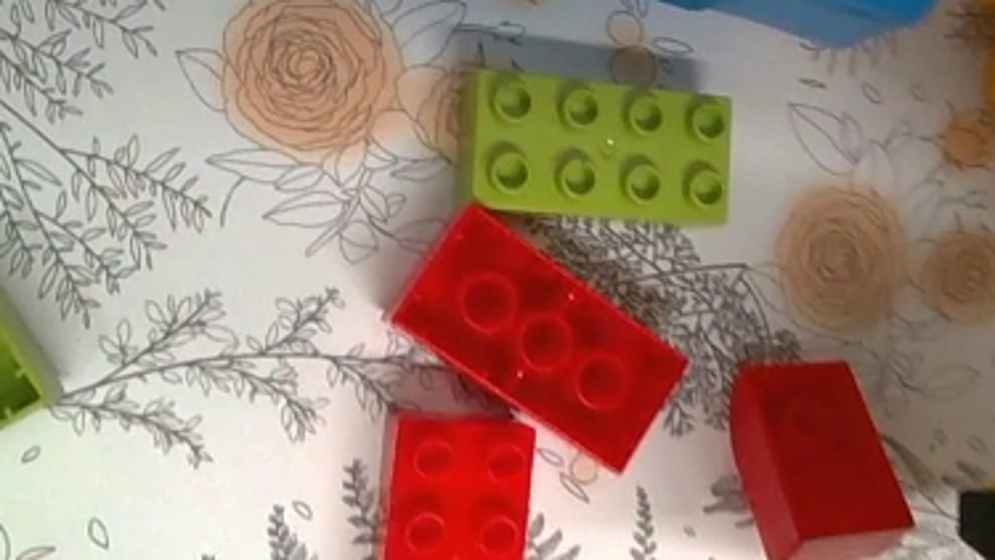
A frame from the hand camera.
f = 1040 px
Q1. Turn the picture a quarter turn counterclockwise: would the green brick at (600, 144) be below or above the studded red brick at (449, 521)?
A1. above

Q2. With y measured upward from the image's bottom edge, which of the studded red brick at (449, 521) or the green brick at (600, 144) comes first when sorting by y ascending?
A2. the studded red brick

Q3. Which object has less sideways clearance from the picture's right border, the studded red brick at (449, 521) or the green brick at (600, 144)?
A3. the green brick

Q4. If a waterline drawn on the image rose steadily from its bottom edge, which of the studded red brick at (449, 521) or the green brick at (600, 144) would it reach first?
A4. the studded red brick

